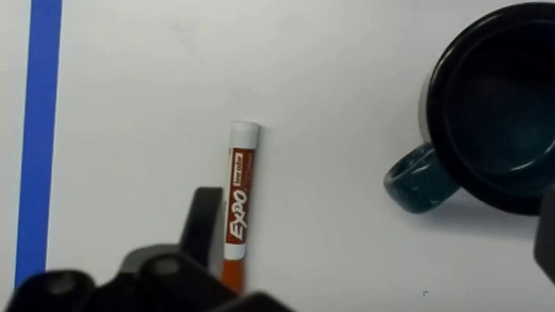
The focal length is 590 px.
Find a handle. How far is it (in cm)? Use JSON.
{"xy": [422, 186], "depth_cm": 30.6}
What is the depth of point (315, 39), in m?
0.383
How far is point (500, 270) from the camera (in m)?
0.372
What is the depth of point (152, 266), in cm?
11.5
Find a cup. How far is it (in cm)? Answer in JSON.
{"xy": [536, 102], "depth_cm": 35.4}
